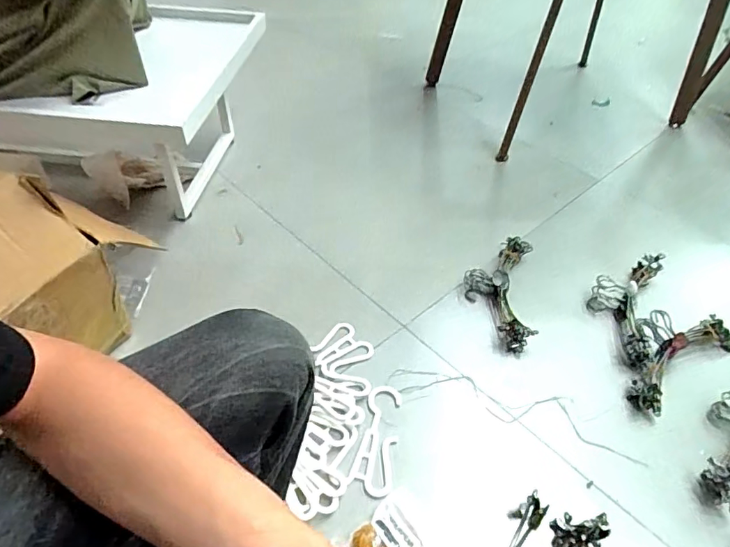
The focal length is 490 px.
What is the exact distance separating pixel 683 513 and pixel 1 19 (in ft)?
4.571

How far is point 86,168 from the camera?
3.980ft

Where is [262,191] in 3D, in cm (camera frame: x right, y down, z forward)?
(-26.5, -21.5, 128.3)

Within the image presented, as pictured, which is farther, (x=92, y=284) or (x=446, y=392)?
(x=446, y=392)

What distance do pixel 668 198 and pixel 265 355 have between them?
1386 millimetres

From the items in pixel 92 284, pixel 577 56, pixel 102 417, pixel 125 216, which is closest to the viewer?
pixel 102 417

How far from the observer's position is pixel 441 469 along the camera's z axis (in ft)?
2.553

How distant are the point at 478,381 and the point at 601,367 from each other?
0.239m

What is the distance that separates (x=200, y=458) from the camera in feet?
1.070

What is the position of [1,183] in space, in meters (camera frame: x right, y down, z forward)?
(-0.560, -0.139, 0.761)

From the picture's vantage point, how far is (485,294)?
103.1 centimetres

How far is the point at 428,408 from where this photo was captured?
861mm

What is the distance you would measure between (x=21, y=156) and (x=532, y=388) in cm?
131.0

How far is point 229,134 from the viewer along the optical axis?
4.382ft

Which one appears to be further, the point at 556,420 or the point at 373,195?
the point at 373,195

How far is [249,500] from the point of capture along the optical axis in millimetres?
314

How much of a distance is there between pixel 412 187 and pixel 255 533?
3.614 ft

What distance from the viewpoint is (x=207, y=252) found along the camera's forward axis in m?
1.099

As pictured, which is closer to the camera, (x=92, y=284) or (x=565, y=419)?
(x=92, y=284)

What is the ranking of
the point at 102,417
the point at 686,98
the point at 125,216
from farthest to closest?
the point at 686,98, the point at 125,216, the point at 102,417

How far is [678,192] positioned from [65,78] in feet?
5.115

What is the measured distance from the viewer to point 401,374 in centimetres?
90.0

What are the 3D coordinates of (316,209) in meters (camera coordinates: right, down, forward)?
(-0.128, -0.168, 1.302)
